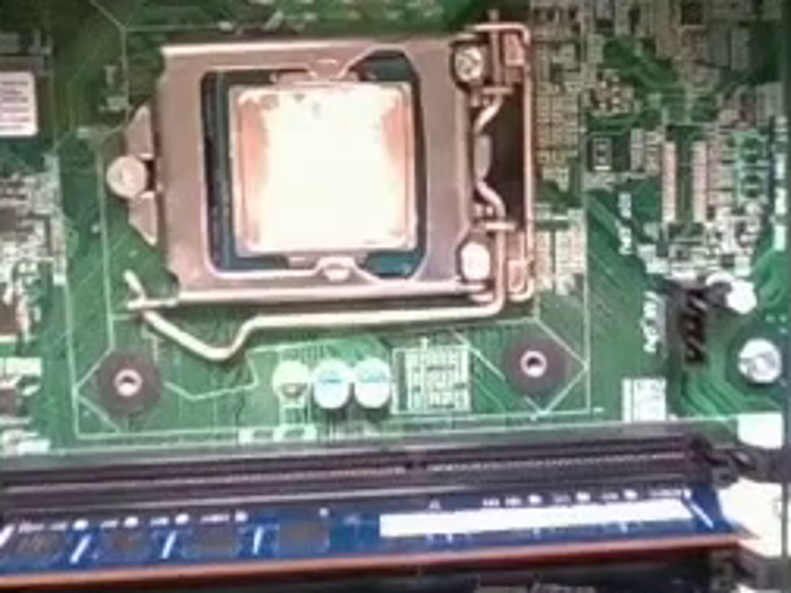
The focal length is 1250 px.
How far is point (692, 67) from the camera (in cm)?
22.8
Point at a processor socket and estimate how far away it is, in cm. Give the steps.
Position in the image: (356, 170)
Edge pixels: (118, 194), (528, 169)
Size in pixels = sqrt((528 - 118)**2 + (194 - 169)**2) = 411 px
Physical size ~ 7.4 cm
Distance = focal length * physical size / size in pixels = 1250 * 7.4 / 411 = 22.5 cm
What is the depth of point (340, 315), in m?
0.226
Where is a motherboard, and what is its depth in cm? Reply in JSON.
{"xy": [86, 23], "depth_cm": 21.9}
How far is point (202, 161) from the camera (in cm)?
21.8
